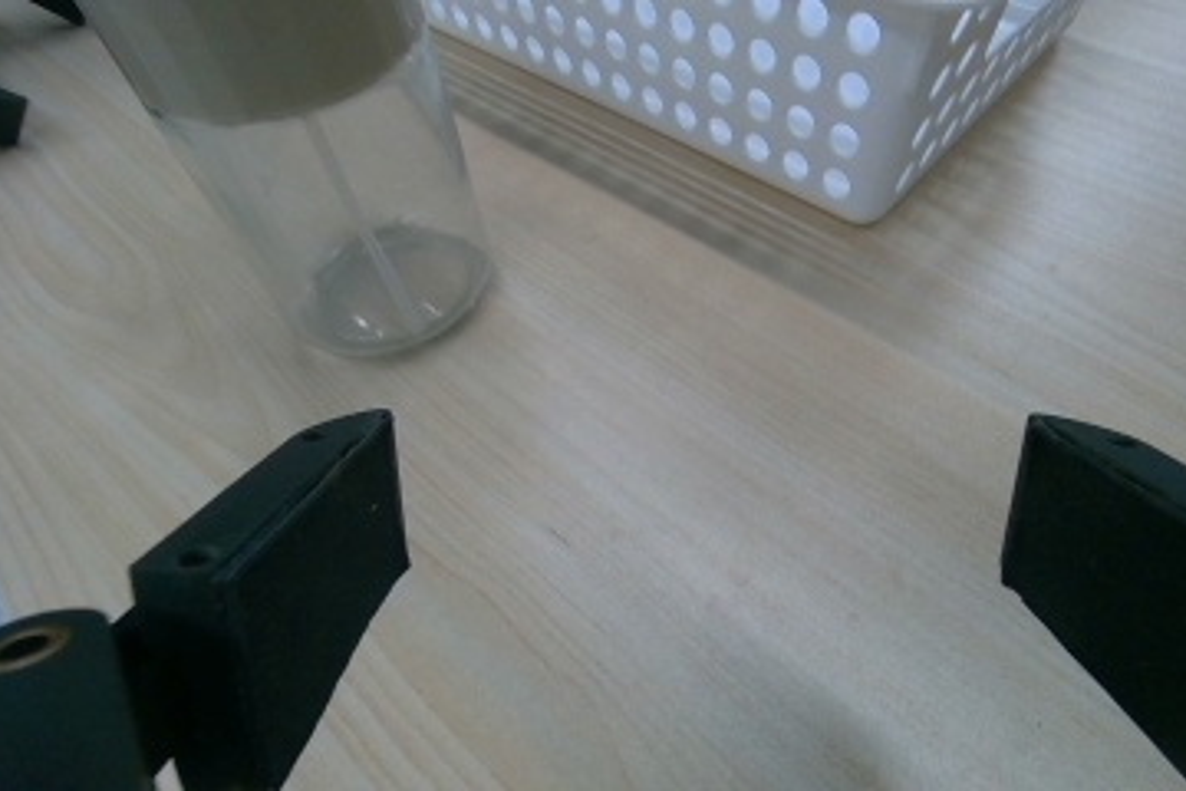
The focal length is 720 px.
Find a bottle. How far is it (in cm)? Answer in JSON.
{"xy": [288, 87], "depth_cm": 13.2}
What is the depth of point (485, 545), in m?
0.167
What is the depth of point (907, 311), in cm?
20.1
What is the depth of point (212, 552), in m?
0.063
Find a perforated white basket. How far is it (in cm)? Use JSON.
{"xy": [828, 90], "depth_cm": 18.8}
